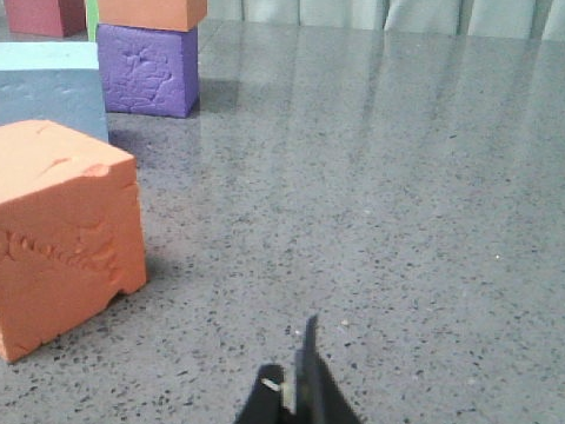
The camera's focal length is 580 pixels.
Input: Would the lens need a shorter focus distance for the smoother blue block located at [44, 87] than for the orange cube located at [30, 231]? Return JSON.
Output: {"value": "no"}
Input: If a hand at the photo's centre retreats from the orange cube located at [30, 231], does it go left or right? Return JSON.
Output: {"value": "right"}
